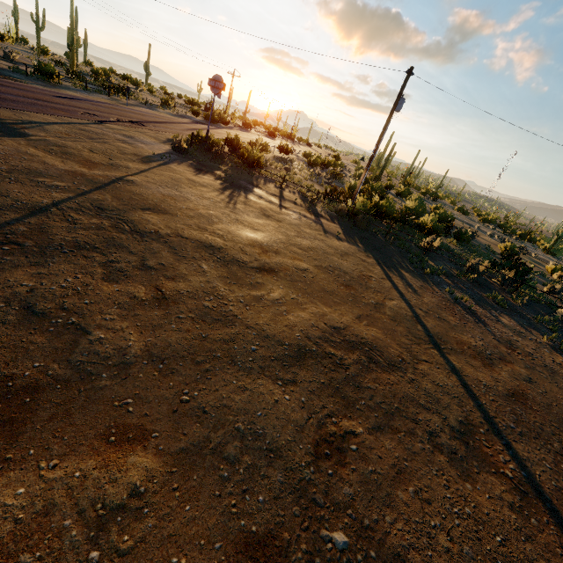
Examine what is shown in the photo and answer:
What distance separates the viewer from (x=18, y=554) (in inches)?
93.2

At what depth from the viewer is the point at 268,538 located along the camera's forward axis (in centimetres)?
301

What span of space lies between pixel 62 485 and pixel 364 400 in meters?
4.38

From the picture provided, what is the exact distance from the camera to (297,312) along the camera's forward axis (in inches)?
268

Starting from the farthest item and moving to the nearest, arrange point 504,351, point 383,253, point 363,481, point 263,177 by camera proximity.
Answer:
point 263,177 → point 383,253 → point 504,351 → point 363,481

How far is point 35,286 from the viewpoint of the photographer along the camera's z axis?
189 inches

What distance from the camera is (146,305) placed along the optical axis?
5352 mm

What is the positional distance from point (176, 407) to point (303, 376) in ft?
7.27

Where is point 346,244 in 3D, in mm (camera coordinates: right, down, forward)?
(2964, -1674, 12906)

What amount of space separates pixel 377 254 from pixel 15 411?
13060mm

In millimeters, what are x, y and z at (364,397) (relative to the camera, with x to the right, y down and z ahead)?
(1542, 2146, 5223)

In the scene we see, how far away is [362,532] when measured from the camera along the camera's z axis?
3357mm

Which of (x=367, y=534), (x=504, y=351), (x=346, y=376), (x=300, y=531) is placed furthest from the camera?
(x=504, y=351)

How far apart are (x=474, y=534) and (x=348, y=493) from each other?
5.94 feet

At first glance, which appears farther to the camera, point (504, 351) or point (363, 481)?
point (504, 351)

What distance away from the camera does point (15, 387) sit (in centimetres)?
344

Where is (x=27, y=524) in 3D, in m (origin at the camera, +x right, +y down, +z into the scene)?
(-2.28, 2.18, 2.53)

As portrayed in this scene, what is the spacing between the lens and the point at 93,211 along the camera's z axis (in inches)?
299

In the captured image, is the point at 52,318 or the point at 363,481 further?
the point at 52,318

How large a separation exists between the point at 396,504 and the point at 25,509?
415cm

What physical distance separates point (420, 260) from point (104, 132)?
18292 millimetres

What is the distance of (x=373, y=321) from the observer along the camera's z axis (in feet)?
25.4

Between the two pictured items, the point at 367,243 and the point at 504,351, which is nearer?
the point at 504,351
